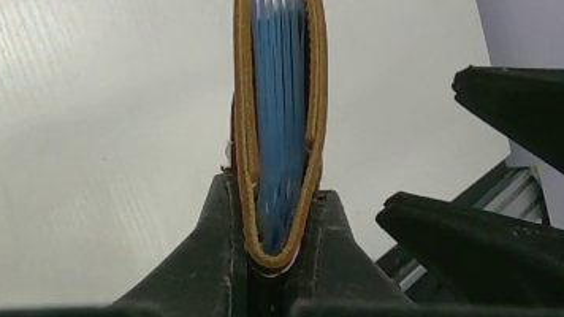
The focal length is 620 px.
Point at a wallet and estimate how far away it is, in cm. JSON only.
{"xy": [278, 113], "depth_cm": 12.0}
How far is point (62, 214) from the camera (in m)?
0.344
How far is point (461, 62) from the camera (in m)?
0.671
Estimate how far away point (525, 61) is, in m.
0.726
